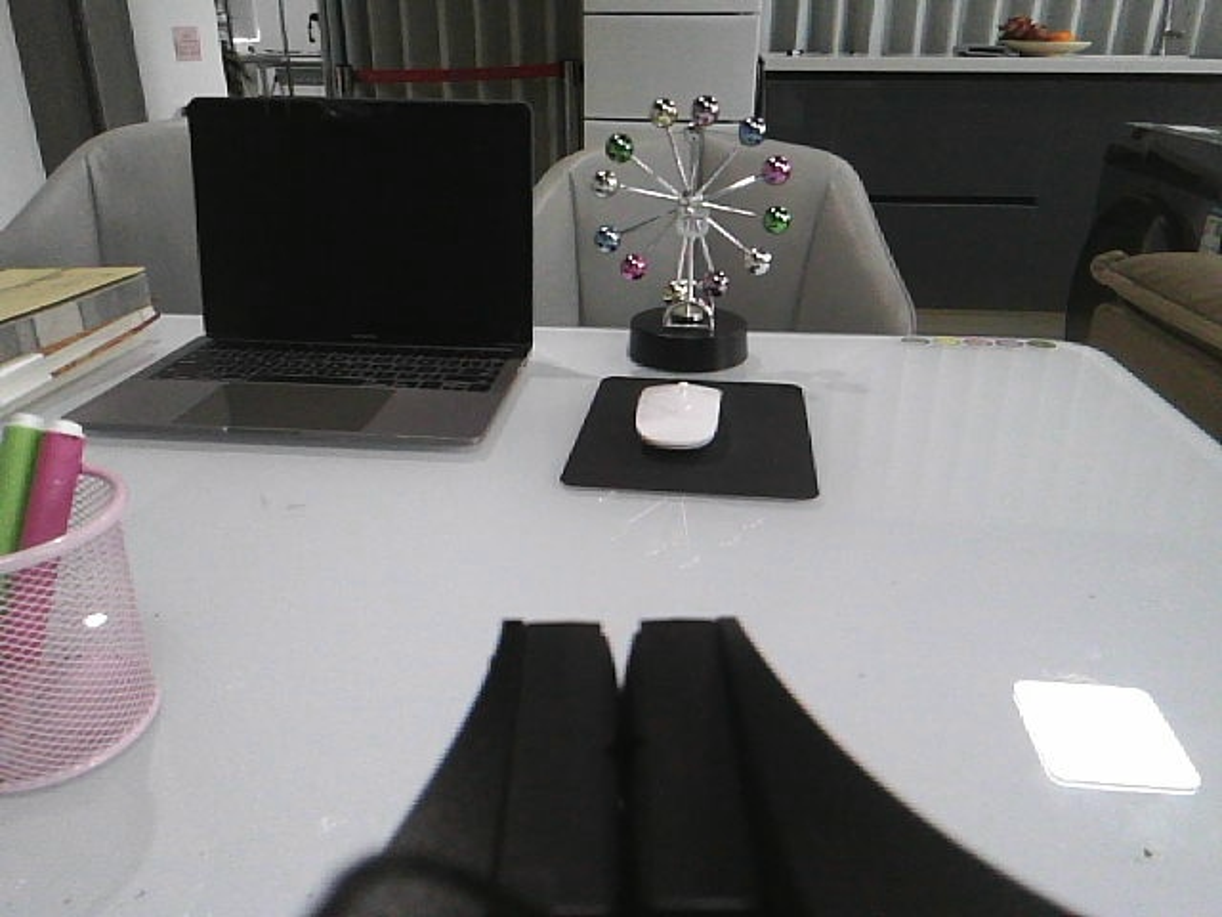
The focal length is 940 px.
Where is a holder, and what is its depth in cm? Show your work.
Location: (79, 688)
Opposite edges: (79, 480), (79, 772)
Span in the image = 772 − 480 = 292 px
Physical span ≈ 11.5 cm
Depth = focal length × physical span / span in the image = 940 × 11.5 / 292 = 37.0 cm
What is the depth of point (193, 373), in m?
0.751
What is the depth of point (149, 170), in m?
1.174
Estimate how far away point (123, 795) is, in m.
0.355
